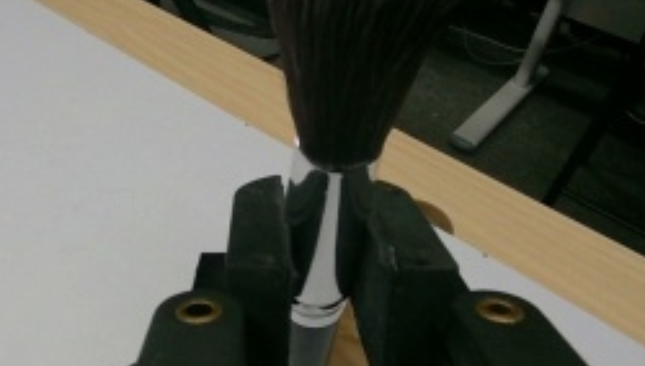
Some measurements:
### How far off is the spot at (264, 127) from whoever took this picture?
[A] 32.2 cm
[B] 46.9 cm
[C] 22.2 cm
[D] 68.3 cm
B

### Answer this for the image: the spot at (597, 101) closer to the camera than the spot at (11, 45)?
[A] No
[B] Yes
A

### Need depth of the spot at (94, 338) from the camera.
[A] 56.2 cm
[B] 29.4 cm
B

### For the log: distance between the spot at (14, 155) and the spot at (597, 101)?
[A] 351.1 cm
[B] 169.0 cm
B

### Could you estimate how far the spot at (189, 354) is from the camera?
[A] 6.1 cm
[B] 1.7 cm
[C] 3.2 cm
A

